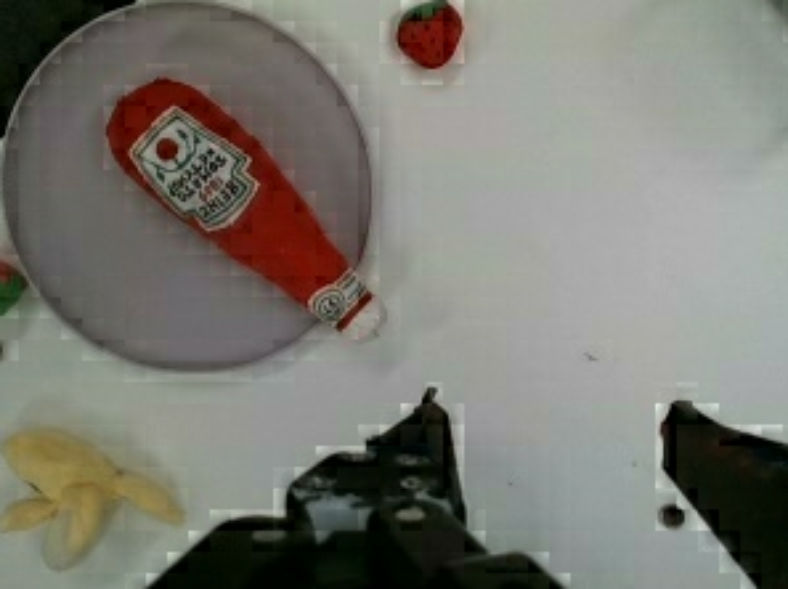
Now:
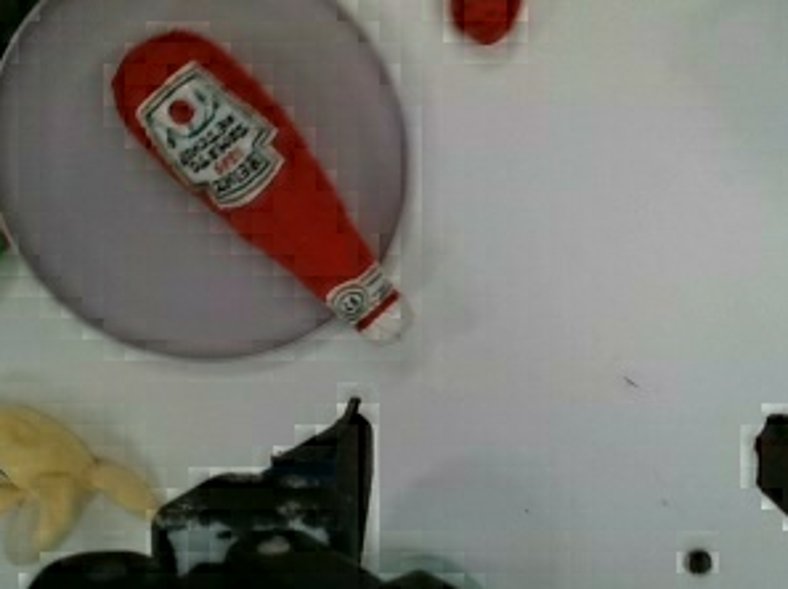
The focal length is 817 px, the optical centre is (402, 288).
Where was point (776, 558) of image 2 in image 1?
hidden
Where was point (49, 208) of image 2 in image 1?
[54, 248]
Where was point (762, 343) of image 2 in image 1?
[701, 313]
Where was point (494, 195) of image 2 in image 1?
[457, 201]
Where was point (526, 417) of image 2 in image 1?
[501, 397]
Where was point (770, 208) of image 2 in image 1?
[701, 192]
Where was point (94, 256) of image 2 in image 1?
[100, 287]
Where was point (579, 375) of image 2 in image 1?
[544, 355]
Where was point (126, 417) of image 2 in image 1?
[144, 430]
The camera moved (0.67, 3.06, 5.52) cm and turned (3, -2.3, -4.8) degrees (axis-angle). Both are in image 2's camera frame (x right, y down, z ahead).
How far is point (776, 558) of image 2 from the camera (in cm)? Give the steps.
Match in image 1: hidden, so can't triangulate
Depth ≈ 47.2 cm
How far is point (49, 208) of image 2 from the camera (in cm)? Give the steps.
Match in image 1: (54, 248)
Lens distortion: small
With the camera's turn undone = (54, 248) rotated by (-3, 2.3, 4.8) degrees = (95, 264)
Disparity in y = 264 - 208 = 56 px
Pixels from centre = 264 - 288 = -24 px
Depth = (focal length * move down - pixels from centre * move ahead) / disparity = (817 * 3.06 - (-24) * 5.52) / 56 = (2500.02 - (-132.48)) / 56 = 2632.5 / 56 = 47.0 cm
